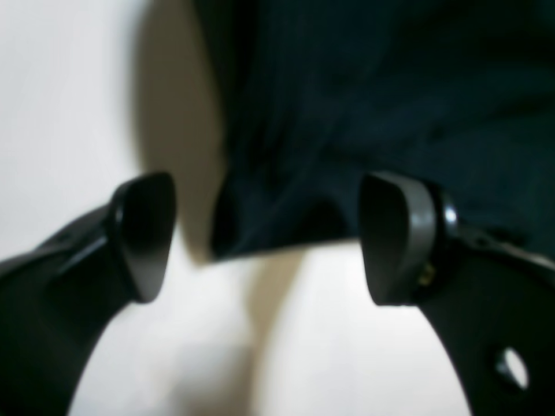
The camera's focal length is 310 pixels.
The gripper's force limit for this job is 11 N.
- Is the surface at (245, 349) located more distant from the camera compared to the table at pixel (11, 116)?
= yes
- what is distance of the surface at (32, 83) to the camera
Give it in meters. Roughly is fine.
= 0.10
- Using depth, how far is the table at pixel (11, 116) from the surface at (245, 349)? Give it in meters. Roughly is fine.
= 0.13
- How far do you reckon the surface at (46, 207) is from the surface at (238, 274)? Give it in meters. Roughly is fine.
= 0.08
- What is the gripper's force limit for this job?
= 11 N
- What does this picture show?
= A blurry close-up of dark, crumpled fabric on a pale surface, with two black gripper fingers reaching in from the lower corners.
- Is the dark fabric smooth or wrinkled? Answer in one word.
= Wrinkled
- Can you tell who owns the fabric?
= No, the photo doesn't show who owns it.
